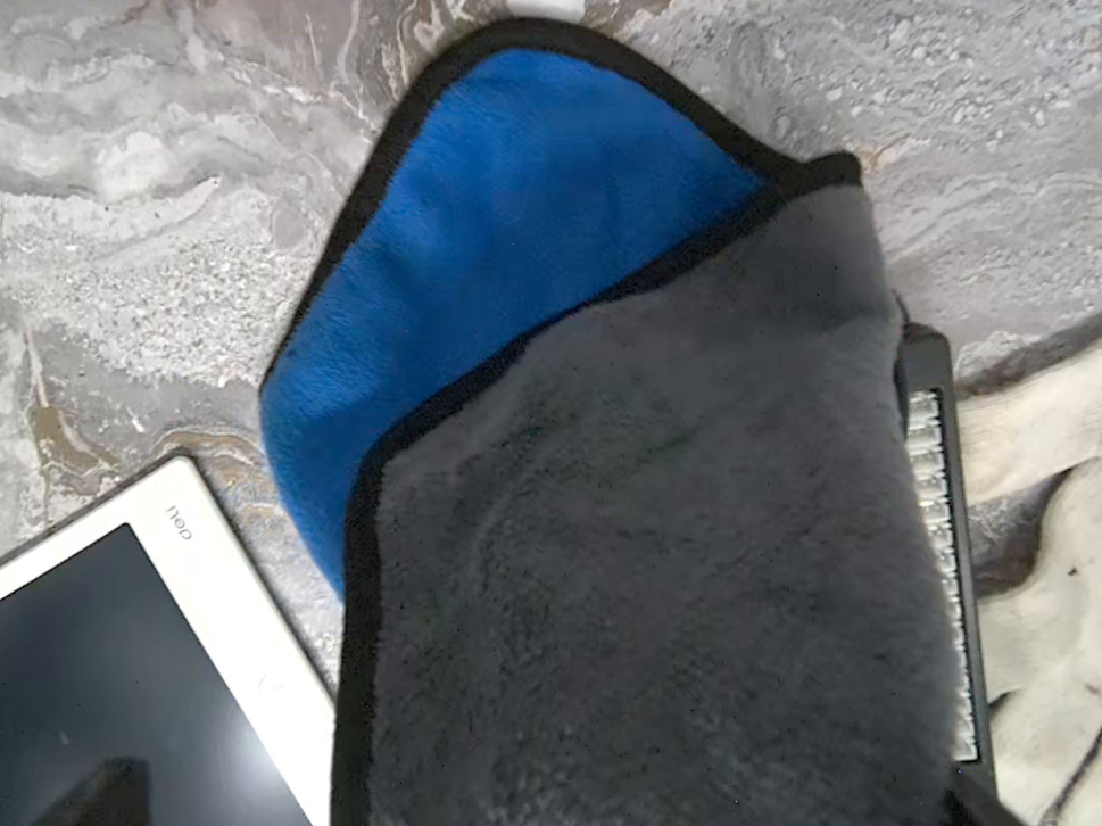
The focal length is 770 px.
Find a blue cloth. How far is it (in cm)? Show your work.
Position in the image: (560, 175)
Opposite edges: (266, 447), (644, 84)
Apparent size = √((644 - 266)² + (447 - 84)²) = 524 px
True size ≈ 14.9 cm
Distance from the camera = focal length × true size / apparent size = 770 × 14.9 / 524 = 21.9 cm
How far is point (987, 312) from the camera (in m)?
0.22
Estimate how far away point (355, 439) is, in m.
0.23
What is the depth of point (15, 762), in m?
0.26
